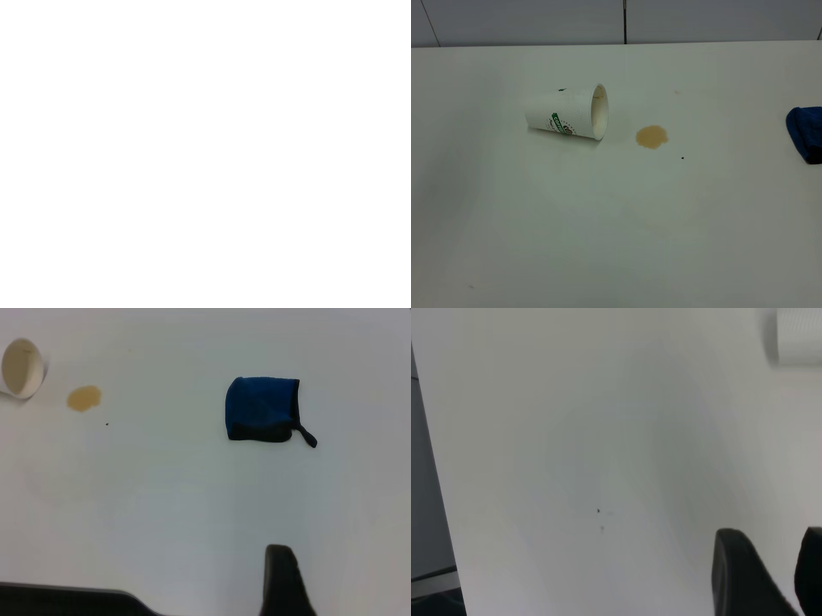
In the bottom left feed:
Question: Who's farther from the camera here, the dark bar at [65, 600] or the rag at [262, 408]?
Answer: the rag

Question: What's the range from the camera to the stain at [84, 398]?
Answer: 626 mm

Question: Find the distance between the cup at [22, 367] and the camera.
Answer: 613 mm

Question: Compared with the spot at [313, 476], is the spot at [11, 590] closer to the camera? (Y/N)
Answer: Y

